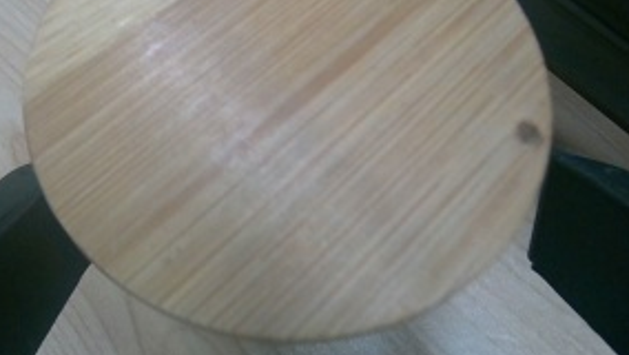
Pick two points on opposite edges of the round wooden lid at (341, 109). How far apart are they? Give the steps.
Actual size ≈ 6.6 cm
Endpoints: (25, 109), (550, 109)
Size in the image = 550 - 25 = 525 px
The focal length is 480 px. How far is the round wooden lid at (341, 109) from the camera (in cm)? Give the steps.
Distance from the camera = focal length · actual size / size in the image = 480 · 6.6 / 525 = 6.0 cm
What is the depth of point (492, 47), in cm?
6.4
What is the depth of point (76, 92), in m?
0.061
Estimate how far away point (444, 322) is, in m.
0.127
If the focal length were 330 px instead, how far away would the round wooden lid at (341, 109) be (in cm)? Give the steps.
Distance from the camera = focal length · actual size / size in the image = 330 · 6.6 / 525 = 4.1 cm
